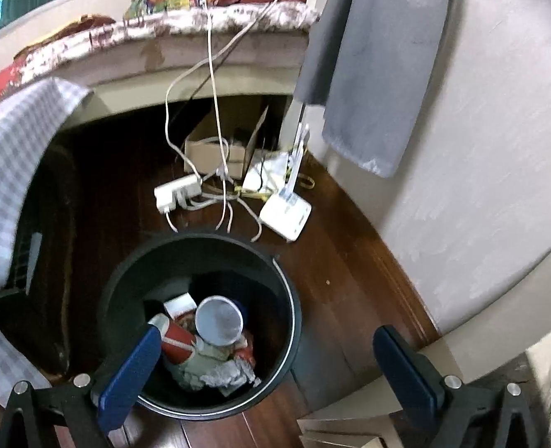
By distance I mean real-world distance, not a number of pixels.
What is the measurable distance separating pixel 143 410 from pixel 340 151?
591mm

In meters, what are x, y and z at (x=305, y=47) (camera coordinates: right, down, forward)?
(0.093, -0.526, 0.617)

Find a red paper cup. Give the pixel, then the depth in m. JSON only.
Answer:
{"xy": [177, 340], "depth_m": 0.330}

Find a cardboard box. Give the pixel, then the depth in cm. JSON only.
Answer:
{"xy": [214, 149], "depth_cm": 72.7}

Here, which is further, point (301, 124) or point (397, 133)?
point (301, 124)

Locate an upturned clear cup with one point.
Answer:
(219, 320)

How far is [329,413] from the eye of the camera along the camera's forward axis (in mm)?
299

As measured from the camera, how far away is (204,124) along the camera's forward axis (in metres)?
0.83

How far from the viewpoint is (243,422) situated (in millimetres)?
358

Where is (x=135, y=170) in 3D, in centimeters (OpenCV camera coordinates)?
(-47.7, -19.6, 77.1)

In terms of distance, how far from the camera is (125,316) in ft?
0.92

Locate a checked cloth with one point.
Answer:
(3,149)

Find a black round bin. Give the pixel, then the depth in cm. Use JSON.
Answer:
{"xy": [119, 282], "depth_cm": 26.7}

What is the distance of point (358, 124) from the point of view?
35.7 centimetres

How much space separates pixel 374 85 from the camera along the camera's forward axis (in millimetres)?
309

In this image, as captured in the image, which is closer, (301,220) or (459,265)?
(459,265)

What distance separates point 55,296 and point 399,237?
0.77 meters

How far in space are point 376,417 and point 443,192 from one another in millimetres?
427

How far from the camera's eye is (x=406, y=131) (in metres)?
0.32

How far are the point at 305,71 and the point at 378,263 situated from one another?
49.2 centimetres

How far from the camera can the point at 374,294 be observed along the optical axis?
58.3 cm
